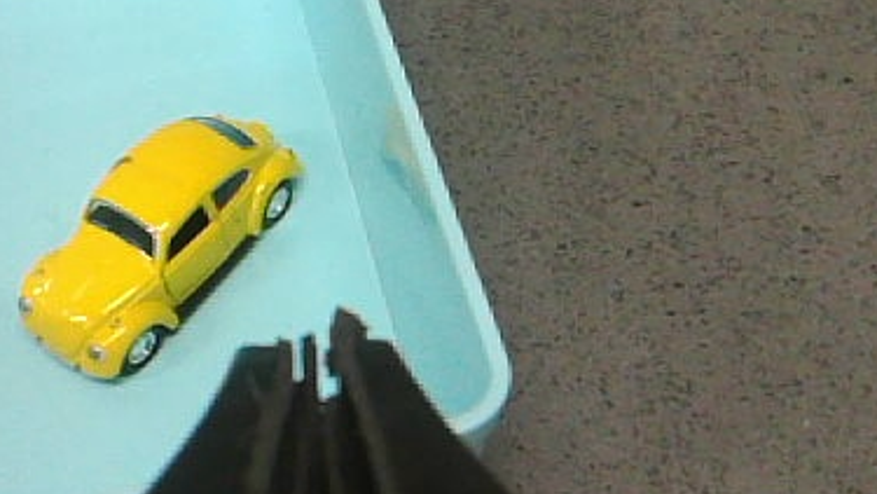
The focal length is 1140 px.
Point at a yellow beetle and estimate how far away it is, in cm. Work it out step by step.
Position in the image: (209, 181)
Endpoints: (52, 350), (260, 122)
Apparent span = sqrt((260 - 52)^2 + (350 - 122)^2) = 309 px
True span: about 10.3 cm
Distance = focal length * true span / apparent span = 1140 * 10.3 / 309 = 38.0 cm
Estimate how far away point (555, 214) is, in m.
0.395
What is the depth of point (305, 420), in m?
0.116
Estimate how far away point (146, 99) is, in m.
0.445
